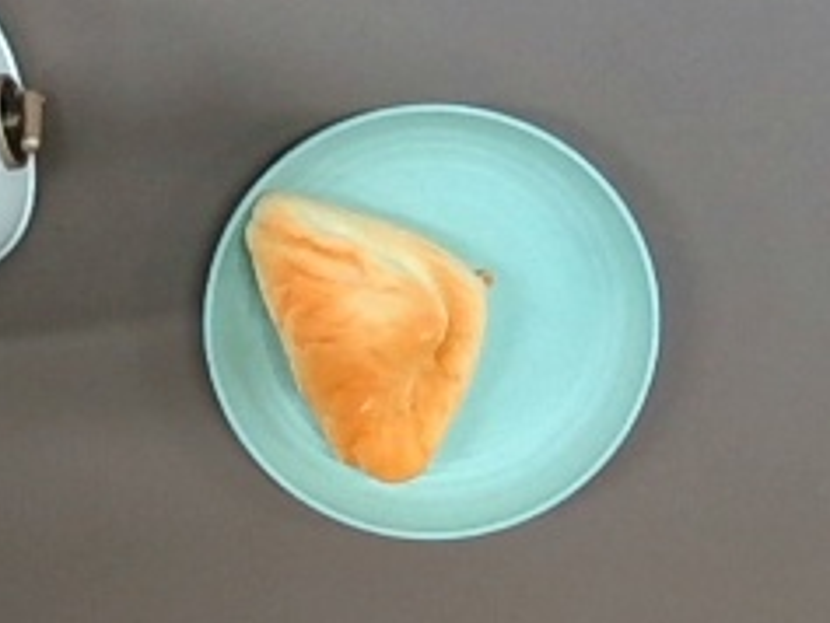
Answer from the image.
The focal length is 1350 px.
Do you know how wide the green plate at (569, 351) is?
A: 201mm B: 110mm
A
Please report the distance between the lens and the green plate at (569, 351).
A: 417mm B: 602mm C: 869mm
B
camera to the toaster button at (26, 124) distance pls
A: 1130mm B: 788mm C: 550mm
C
